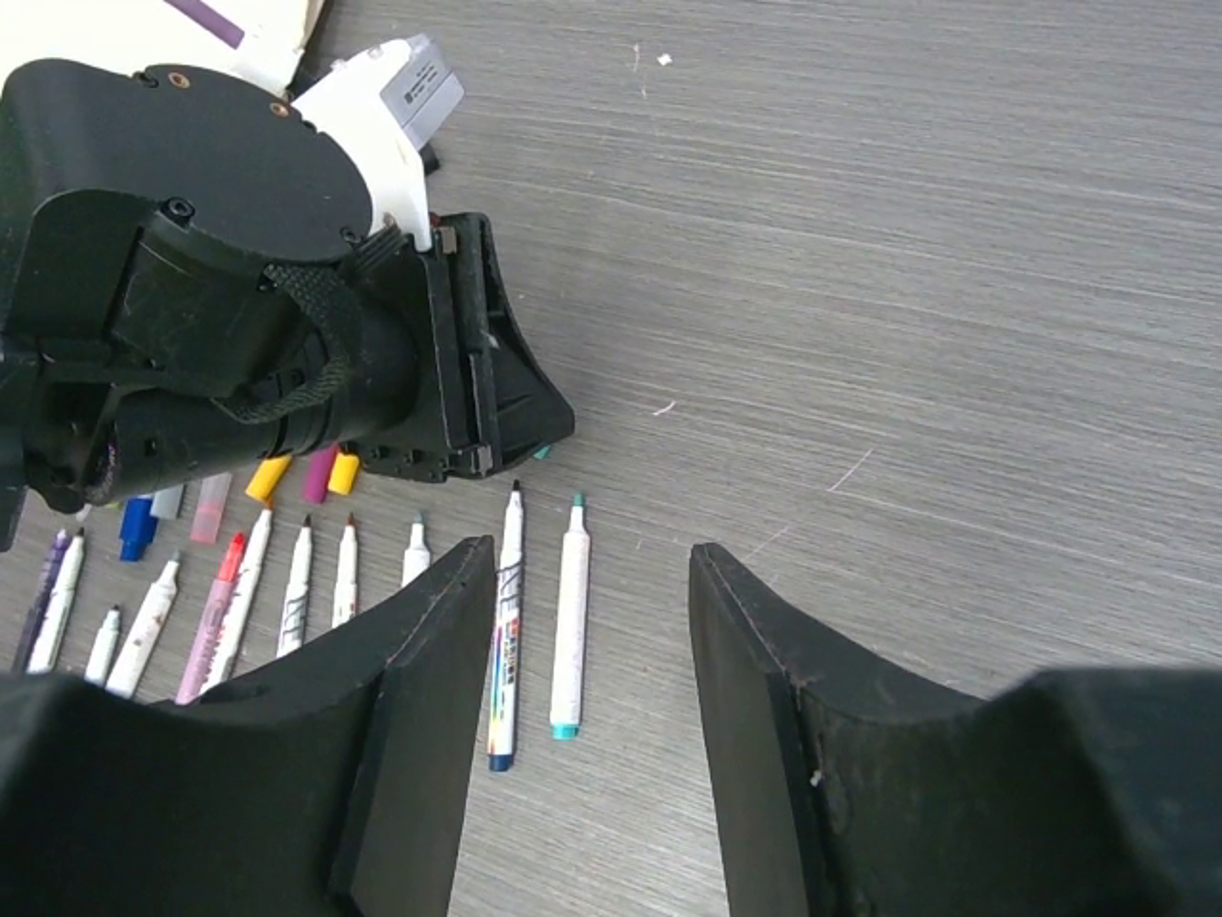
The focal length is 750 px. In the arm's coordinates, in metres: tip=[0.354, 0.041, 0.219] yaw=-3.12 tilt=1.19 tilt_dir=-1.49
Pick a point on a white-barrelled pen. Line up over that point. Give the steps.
White-barrelled pen: at (107, 635)
Going straight down, the gripper lands at: (670, 644)
Offset right in the image ≈ -0.295 m
Offset up in the image ≈ 0.008 m
Image right, in the arm's axes = (cos(yaw), sin(yaw)) = (cos(-3.12), sin(-3.12)) = (-1.000, -0.022)
Image up, in the arm's axes = (-sin(yaw), cos(yaw)) = (0.022, -1.000)
Move = offset right × image right + offset up × image up = -0.295 × (-1.000, -0.022) + 0.008 × (0.022, -1.000) = (0.295, -0.002) m
Target = tip + move = (0.354, 0.041) + (0.295, -0.002) = (0.649, 0.039) m
Length of the move = √(0.295² + (-0.002)²) = 0.295 m
Lined up before moving (within 0.02 m)? 0.295 ≥ 0.02, so no
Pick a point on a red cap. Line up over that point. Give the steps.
Red cap: at (235, 553)
Going straight down, the gripper lands at: (670, 644)
Offset right in the image ≈ -0.224 m
Offset up in the image ≈ 0.049 m
Image right, in the arm's axes = (cos(yaw), sin(yaw)) = (cos(-3.12), sin(-3.12)) = (-1.000, -0.022)
Image up, in the arm's axes = (-sin(yaw), cos(yaw)) = (0.022, -1.000)
Move = offset right × image right + offset up × image up = -0.224 × (-1.000, -0.022) + 0.049 × (0.022, -1.000) = (0.225, -0.044) m
Target = tip + move = (0.354, 0.041) + (0.225, -0.044) = (0.579, -0.003) m
Length of the move = √(0.225² + (-0.044)²) = 0.229 m
Lined up before moving (within 0.02 m)? 0.229 ≥ 0.02, so no
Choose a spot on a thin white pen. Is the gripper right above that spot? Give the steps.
Thin white pen: at (52, 629)
Going straight down, the gripper lands at: (670, 644)
Offset right in the image ≈ -0.328 m
Offset up in the image ≈ 0.012 m
Image right, in the arm's axes = (cos(yaw), sin(yaw)) = (cos(-3.12), sin(-3.12)) = (-1.000, -0.022)
Image up, in the arm's axes = (-sin(yaw), cos(yaw)) = (0.022, -1.000)
Move = offset right × image right + offset up × image up = -0.328 × (-1.000, -0.022) + 0.012 × (0.022, -1.000) = (0.328, -0.005) m
Target = tip + move = (0.354, 0.041) + (0.328, -0.005) = (0.682, 0.036) m
Length of the move = √(0.328² + (-0.005)²) = 0.328 m
Lined up (within 0.02 m)? 0.328 ≥ 0.02, so no
